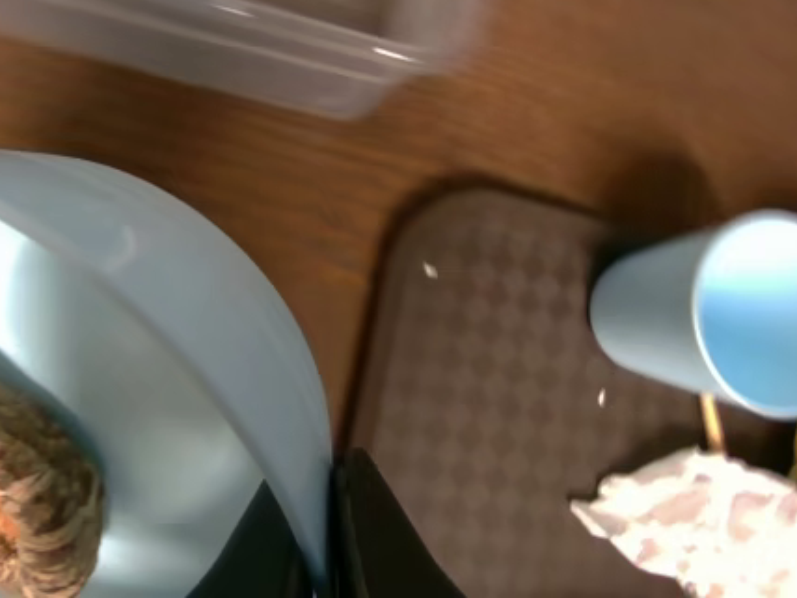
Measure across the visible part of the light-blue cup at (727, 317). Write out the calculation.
Real size ≈ 7.5 cm
Edge pixels: (703, 391), (762, 210)
Size in the image = sqrt((762 - 703)^2 + (391 - 210)^2) = 190 px
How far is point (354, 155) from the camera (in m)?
0.300
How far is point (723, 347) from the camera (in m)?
0.264
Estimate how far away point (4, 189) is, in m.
0.071
